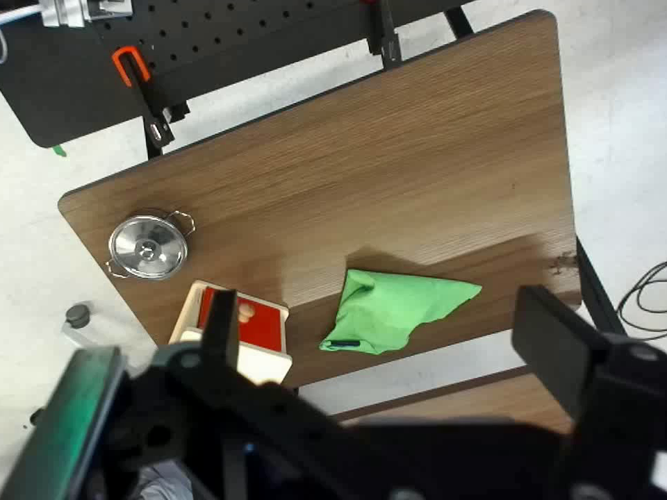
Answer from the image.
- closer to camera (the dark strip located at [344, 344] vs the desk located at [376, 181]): the desk
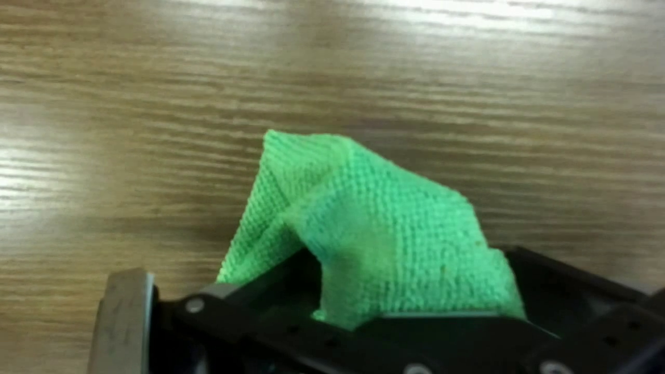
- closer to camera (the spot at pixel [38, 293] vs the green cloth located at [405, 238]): the green cloth located at [405, 238]
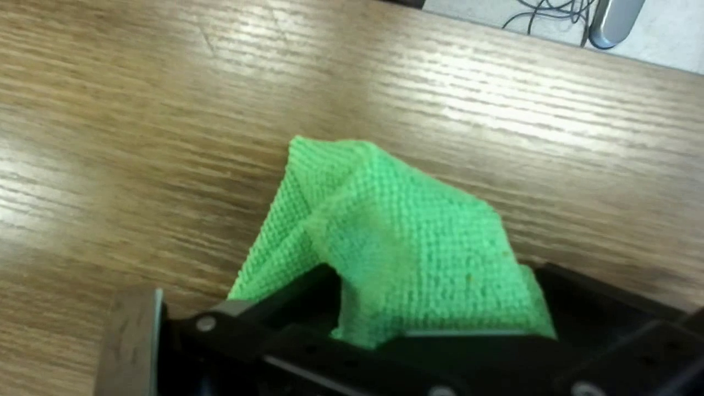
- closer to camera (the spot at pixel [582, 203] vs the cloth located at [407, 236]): the cloth located at [407, 236]
